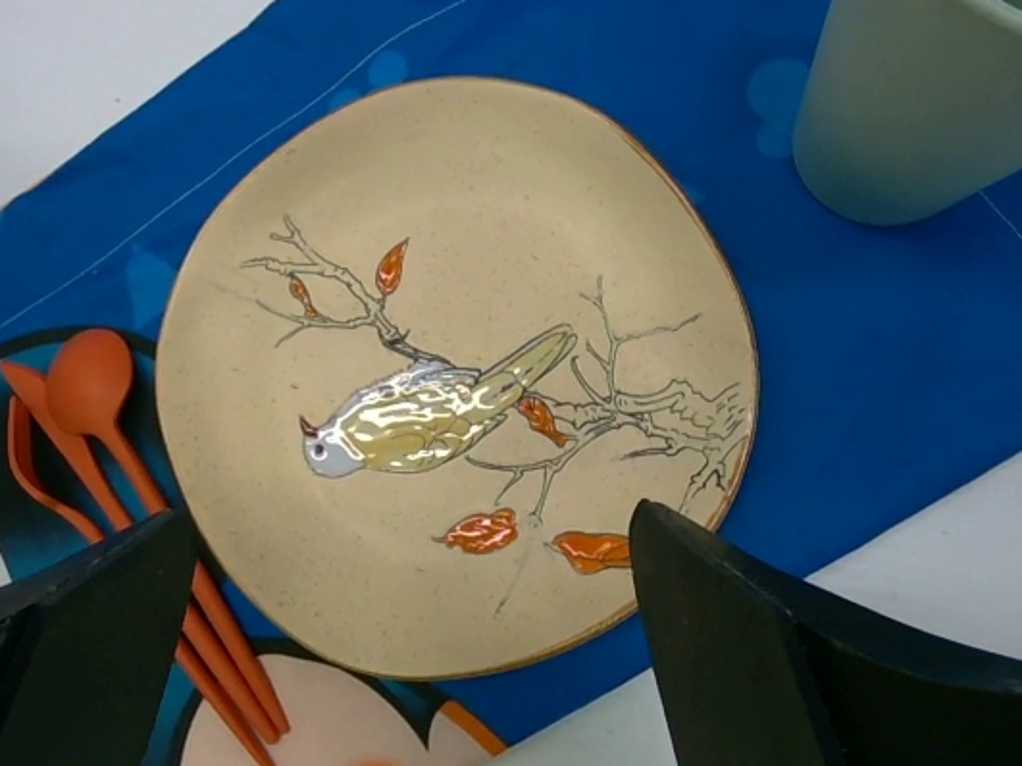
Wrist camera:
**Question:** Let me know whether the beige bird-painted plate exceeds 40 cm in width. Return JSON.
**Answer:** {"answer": false}

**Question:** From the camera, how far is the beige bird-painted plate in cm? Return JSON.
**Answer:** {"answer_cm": 26.9}

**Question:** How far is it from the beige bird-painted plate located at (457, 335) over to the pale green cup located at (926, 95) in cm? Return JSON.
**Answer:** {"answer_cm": 15.0}

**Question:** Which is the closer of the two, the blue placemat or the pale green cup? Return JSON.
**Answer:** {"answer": "pale green cup"}

